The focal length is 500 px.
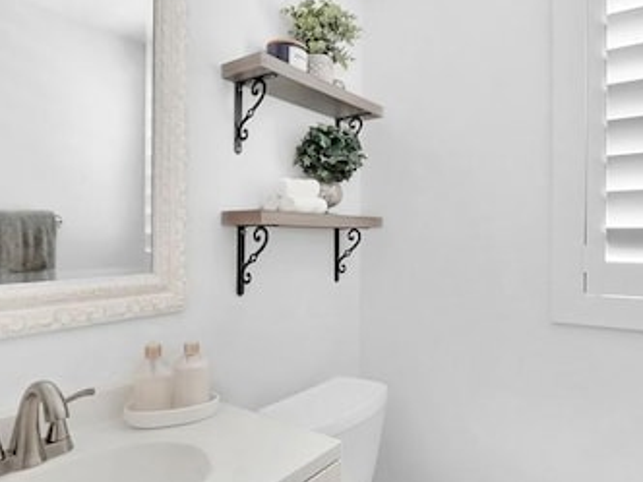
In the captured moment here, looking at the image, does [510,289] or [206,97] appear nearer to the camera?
[206,97]

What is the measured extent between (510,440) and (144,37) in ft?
4.80

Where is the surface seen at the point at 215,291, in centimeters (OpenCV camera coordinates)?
(-26, 13, 127)

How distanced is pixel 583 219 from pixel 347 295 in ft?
2.56

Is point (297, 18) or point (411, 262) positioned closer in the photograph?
point (297, 18)

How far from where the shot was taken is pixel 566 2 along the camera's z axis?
4.41 ft

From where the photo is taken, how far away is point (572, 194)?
1.34 metres

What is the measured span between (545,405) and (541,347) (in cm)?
17

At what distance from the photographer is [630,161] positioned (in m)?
1.26

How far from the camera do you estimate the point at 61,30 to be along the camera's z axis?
968mm

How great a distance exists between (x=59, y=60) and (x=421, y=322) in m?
1.23

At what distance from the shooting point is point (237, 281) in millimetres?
1316

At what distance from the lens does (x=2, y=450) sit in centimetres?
85

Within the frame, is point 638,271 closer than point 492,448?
Yes

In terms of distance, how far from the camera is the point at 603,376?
1319 mm

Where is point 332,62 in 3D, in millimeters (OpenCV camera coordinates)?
(34, -512, 1412)

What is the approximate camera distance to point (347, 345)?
173 centimetres

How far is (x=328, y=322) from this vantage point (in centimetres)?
163

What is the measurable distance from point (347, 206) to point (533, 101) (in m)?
0.67

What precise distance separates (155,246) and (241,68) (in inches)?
18.6

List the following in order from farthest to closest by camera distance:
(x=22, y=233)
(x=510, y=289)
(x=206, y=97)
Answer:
(x=510, y=289)
(x=206, y=97)
(x=22, y=233)

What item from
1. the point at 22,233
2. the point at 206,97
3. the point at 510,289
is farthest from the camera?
the point at 510,289

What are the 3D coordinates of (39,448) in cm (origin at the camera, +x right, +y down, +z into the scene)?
(-46, 34, 85)
